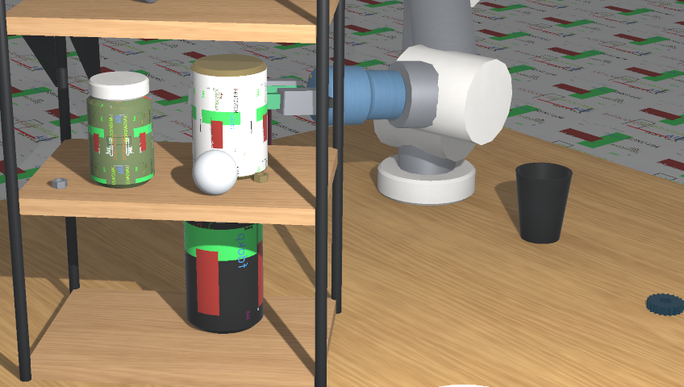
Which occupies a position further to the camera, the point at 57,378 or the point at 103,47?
the point at 103,47

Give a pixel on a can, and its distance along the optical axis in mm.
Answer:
[231,110], 1332 mm

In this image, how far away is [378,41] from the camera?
17.666ft

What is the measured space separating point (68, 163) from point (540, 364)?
0.517m

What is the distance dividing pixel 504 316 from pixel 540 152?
0.597 m

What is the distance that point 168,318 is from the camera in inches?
57.73

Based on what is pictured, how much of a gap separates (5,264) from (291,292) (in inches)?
13.69

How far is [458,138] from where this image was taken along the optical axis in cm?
162.3

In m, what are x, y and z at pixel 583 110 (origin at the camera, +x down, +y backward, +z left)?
(-0.267, -4.504, -0.779)

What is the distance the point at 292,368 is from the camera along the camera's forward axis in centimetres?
136.2

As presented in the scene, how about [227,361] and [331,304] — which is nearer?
[227,361]

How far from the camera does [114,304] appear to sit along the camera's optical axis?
4.921ft

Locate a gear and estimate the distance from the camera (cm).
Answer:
[665, 304], 153.1 cm

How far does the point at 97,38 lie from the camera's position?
6.129 feet

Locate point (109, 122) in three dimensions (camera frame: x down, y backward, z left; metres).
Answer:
(-0.067, -1.306, 0.218)

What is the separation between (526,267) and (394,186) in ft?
0.885

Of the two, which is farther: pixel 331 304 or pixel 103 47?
pixel 103 47

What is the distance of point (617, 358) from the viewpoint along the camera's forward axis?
142.6cm

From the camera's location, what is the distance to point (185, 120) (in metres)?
4.353
